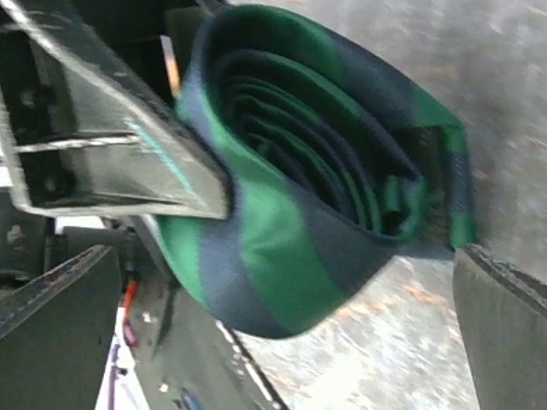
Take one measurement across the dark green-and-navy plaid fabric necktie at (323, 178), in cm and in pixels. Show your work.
True span ≈ 9.1 cm
Edges: (297, 333), (347, 39)
Apparent span = sqrt((347 - 297)^2 + (333 - 39)^2) = 298 px
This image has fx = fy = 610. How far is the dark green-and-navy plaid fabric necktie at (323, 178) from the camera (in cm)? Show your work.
Distance from the camera = focal length * true span / apparent span = 610 * 9.1 / 298 = 18.6 cm
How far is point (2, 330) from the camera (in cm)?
9.1
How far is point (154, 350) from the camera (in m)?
0.455
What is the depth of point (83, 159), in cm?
20.5
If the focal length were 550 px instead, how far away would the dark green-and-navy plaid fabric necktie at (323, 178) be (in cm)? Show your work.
Distance from the camera = focal length * true span / apparent span = 550 * 9.1 / 298 = 16.8 cm
